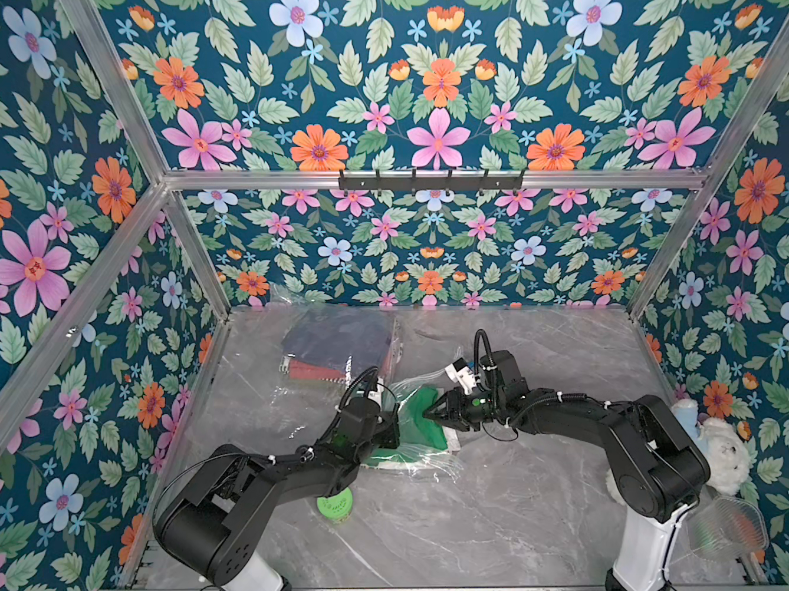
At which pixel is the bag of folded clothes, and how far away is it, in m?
(320, 343), 1.019 m
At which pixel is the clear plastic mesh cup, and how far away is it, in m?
(725, 526), 0.875 m
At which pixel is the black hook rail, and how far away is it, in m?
(377, 182), 0.940 m
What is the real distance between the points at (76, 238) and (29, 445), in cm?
34.6
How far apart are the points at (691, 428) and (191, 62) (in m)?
1.19
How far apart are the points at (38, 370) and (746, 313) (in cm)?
124.3
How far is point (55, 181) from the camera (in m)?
0.69
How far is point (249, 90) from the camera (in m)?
0.82
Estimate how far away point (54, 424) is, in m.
0.70
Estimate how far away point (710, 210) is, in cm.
97.5
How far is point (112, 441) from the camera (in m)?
0.83
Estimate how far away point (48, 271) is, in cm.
68.3
